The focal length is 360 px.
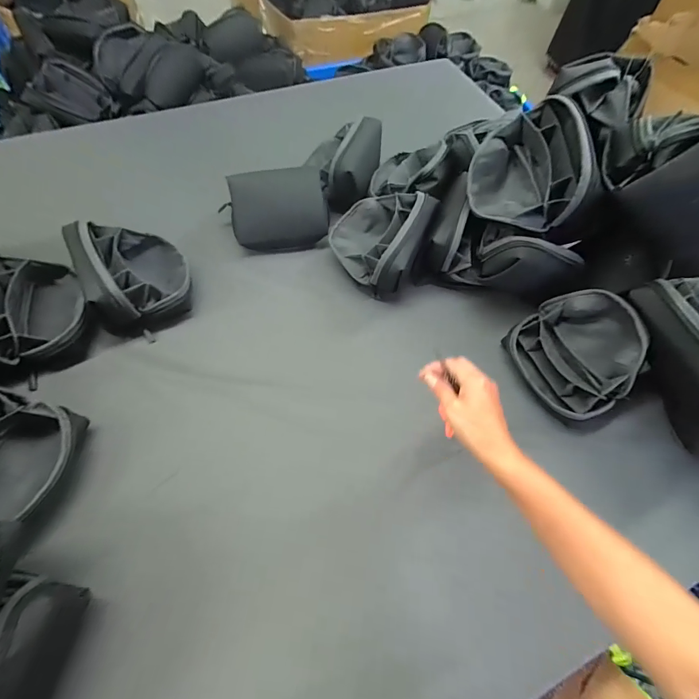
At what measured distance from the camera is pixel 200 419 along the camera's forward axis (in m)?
0.519

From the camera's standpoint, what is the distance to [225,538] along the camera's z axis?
0.476 metres

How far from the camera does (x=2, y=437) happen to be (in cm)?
46.0

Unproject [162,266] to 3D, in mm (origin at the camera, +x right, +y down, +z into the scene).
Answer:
(-319, -142, 615)

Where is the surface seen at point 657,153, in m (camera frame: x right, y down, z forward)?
(0.362, -0.231, 0.424)

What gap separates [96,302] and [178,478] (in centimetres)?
26.0

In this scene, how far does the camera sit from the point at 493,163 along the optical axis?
1.784 feet

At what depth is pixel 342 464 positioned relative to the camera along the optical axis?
522 millimetres

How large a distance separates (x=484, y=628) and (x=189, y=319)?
586 millimetres

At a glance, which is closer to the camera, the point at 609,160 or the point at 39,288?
the point at 609,160

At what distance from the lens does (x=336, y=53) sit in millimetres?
1666

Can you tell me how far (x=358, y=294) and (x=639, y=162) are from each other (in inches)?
16.21

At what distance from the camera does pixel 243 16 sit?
3.607 feet

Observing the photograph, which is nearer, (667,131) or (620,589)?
(620,589)

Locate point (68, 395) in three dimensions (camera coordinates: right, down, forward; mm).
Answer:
(-396, 64, 507)

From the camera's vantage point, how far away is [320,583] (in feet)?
1.540

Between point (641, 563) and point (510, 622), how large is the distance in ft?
0.708

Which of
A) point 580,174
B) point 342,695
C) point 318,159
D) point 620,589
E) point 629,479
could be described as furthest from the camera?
point 318,159

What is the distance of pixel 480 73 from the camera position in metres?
1.520

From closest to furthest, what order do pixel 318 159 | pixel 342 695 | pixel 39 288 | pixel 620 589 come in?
pixel 620 589 → pixel 342 695 → pixel 39 288 → pixel 318 159

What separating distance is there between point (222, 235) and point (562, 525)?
64.1 centimetres

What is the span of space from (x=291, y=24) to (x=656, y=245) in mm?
1752

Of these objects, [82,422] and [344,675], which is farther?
[82,422]
